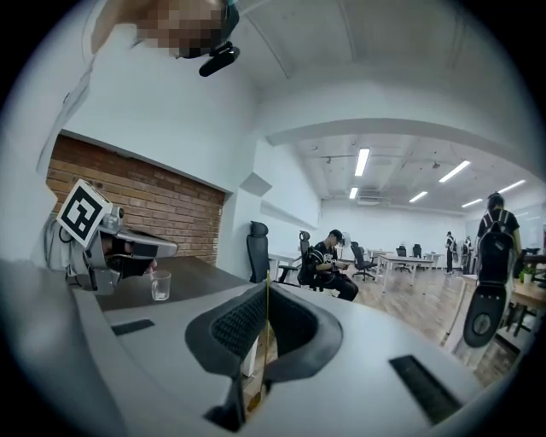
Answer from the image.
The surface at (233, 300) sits 0.080 metres from the camera.
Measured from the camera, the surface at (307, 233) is 2.158 metres away.
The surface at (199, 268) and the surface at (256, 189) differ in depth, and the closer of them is the surface at (199, 268).
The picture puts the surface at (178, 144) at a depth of 0.724 metres.
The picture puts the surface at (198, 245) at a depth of 1.082 metres.
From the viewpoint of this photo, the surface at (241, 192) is 1.285 metres away.
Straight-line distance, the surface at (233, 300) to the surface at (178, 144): 1.080 metres.
